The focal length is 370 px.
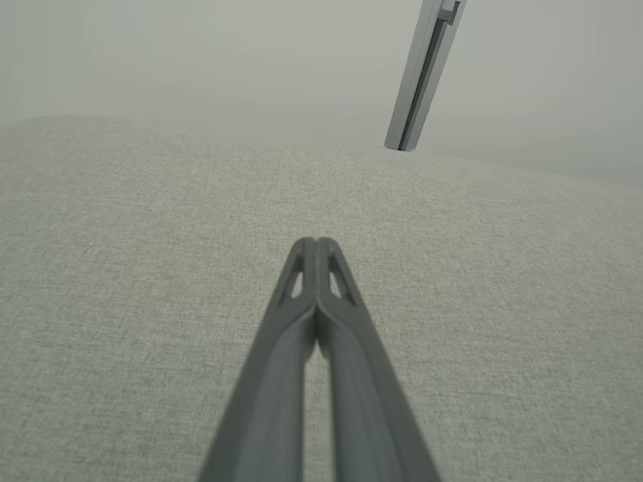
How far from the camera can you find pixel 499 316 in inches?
9.38

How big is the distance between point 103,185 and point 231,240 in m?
0.128

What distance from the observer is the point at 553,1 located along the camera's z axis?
22.04 inches

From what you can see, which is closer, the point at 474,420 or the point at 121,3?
the point at 474,420

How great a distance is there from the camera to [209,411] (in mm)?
178

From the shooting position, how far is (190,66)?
646 millimetres

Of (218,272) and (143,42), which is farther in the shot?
(143,42)

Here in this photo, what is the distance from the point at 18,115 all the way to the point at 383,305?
2.786ft

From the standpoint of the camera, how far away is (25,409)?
0.167m

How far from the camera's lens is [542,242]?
30.5 centimetres

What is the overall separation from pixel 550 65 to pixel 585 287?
1.749 ft

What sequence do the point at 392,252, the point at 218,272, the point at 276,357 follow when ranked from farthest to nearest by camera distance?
1. the point at 392,252
2. the point at 218,272
3. the point at 276,357

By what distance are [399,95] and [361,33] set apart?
12.8 cm

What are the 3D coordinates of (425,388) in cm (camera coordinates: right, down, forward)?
(5.5, 7.7, 19.9)

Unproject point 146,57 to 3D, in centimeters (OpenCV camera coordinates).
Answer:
(-30.8, -32.5, 63.8)

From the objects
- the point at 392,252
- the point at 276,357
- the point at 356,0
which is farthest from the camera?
the point at 356,0

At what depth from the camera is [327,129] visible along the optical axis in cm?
71.5

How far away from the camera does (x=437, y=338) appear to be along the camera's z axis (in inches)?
8.72

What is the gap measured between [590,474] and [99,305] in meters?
0.269

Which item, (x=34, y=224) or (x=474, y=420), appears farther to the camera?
(x=34, y=224)

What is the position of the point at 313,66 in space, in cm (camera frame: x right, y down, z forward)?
(-1.5, -30.8, 64.0)

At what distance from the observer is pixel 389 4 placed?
574mm

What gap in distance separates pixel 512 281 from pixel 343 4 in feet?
1.723
